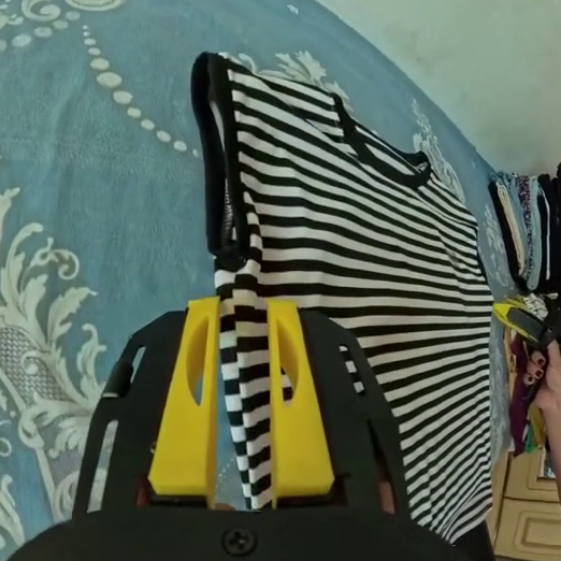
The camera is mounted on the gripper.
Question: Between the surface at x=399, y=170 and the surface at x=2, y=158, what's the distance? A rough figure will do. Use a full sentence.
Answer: Going straight from the surface at x=399, y=170 to the surface at x=2, y=158 covers 16 inches.

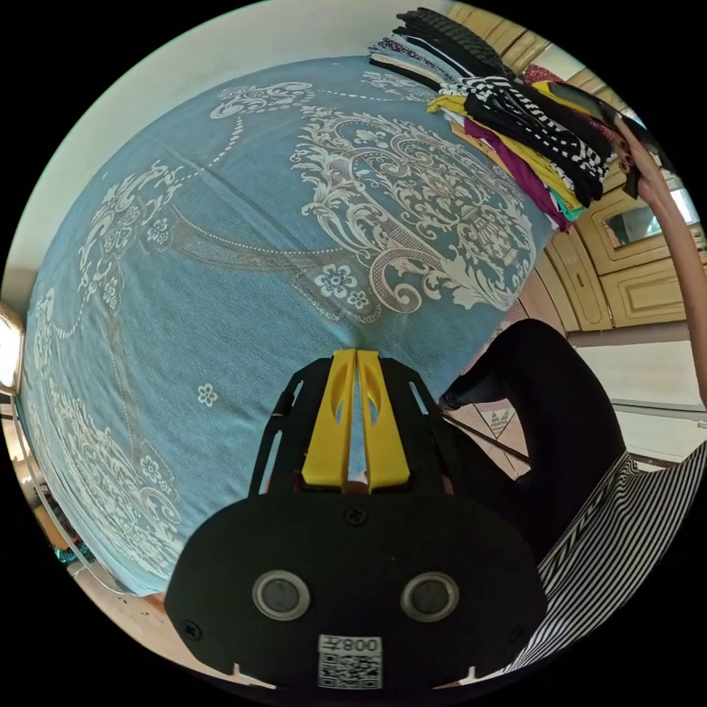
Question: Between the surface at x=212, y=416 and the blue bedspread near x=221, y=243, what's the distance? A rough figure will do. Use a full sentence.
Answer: Going straight from the surface at x=212, y=416 to the blue bedspread near x=221, y=243 covers 7 inches.

